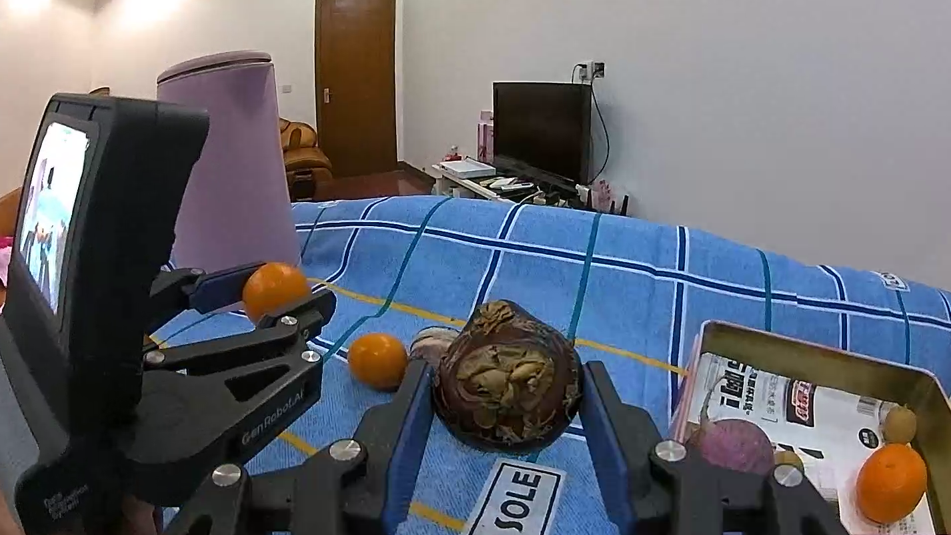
Locate a pink tin box with one point. -> (833, 357)
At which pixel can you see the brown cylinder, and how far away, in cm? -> Not in the image.
Where in the image can you see a purple fruit? -> (736, 445)
Set the gripper width for the dark brown fruit: how wide is it (cm)? Roughly is fine. -> 4 centimeters.
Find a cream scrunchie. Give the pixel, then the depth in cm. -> Cream scrunchie not visible.
